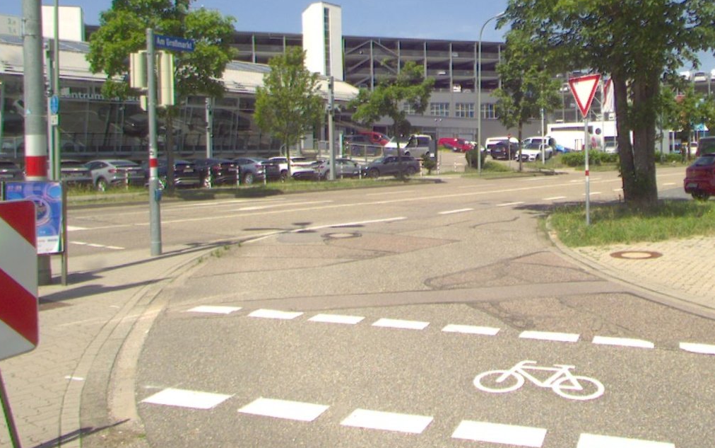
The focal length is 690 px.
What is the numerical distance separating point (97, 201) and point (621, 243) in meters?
18.0

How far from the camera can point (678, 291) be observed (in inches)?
309

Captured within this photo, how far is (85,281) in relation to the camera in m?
9.39

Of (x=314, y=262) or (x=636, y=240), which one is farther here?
(x=636, y=240)

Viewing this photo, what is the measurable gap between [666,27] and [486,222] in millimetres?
5819

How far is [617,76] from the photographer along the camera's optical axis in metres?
15.1

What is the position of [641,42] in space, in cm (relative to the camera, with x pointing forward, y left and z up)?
(1256, -545, 331)

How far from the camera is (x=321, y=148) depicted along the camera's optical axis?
183 ft

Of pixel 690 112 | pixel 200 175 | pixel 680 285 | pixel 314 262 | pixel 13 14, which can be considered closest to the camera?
pixel 680 285

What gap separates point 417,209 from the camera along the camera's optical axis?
20.5 meters

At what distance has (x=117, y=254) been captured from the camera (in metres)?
11.8

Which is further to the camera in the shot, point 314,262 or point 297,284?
point 314,262

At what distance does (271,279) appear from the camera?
9.18 metres

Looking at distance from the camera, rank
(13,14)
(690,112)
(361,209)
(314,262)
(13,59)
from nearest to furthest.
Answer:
(13,14) → (314,262) → (361,209) → (13,59) → (690,112)

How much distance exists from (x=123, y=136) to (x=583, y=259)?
43.0 meters

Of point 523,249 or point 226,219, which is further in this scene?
point 226,219

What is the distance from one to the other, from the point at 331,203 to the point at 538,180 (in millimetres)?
18486

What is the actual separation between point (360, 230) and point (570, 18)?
27.7 ft

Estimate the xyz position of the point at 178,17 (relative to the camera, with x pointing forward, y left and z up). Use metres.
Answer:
(25.75, 6.46, 7.26)

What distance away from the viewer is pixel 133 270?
33.3 feet

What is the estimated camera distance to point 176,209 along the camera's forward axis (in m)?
21.3

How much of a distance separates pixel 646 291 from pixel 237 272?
17.4 feet

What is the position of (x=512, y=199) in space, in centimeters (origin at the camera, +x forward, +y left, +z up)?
(2371, -540, 81)
